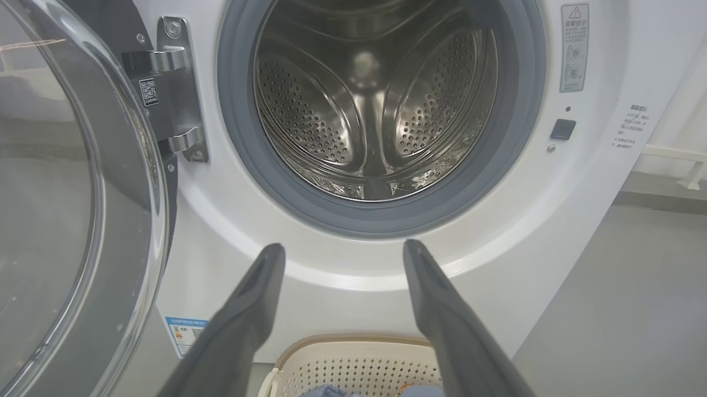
**How far does the spot at pixel (529, 267) lie from the point of view of this shot, in centimetres? Just the number.**
41.8

**How far does the spot at pixel (203, 86) lie from the point of view of this shot, in centimetres? Just the number.**
31.2

**How far does the spot at pixel (409, 335) lie from the point of view of this shot, in centimetres? Just the number.**
47.6

